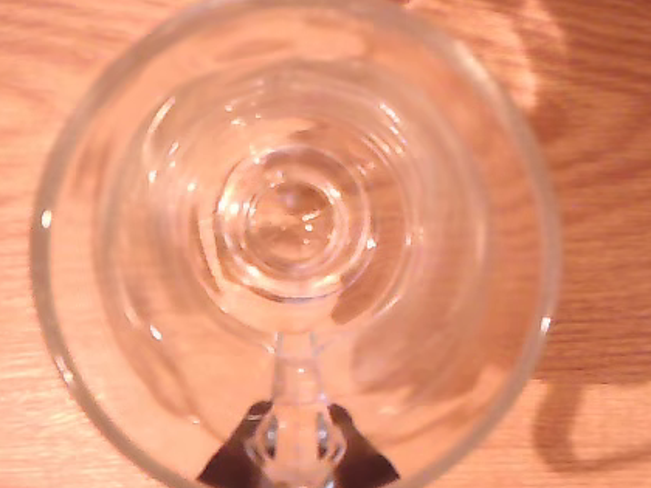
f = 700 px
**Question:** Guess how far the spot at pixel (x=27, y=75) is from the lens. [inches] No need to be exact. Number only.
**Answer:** 8

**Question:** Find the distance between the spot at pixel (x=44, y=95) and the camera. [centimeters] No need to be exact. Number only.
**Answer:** 19

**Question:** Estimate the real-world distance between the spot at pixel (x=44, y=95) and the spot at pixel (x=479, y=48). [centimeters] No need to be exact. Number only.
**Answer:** 12

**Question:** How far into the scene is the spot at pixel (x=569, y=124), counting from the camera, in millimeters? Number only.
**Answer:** 195

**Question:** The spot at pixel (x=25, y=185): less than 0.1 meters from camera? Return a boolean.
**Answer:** False

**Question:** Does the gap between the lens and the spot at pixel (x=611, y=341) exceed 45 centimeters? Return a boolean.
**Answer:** False

